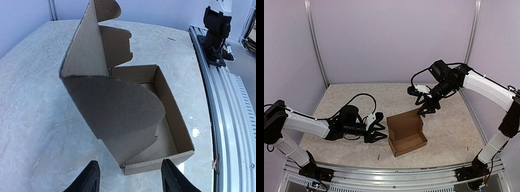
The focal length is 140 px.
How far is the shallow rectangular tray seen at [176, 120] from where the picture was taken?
21.3 centimeters.
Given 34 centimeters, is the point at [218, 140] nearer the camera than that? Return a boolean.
True
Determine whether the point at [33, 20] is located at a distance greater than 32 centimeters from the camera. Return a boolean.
True
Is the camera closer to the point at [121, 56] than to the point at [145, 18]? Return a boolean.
True
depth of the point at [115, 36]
19.8 centimeters.
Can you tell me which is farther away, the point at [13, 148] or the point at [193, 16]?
The point at [193, 16].
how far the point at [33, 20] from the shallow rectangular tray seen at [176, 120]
74.8 centimeters.
